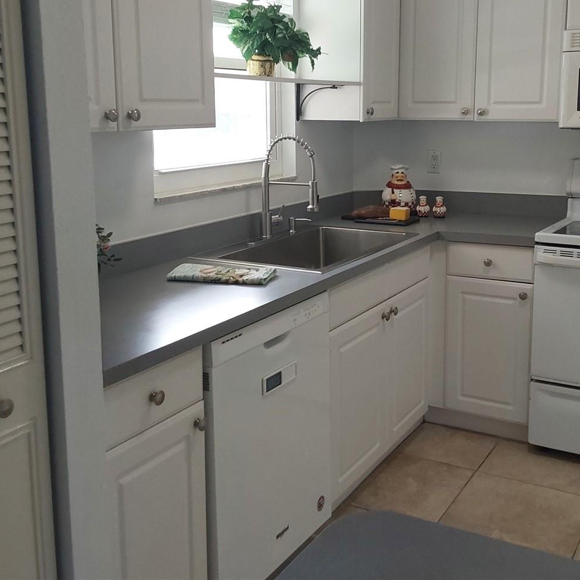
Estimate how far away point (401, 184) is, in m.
3.686
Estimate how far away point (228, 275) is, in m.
2.391
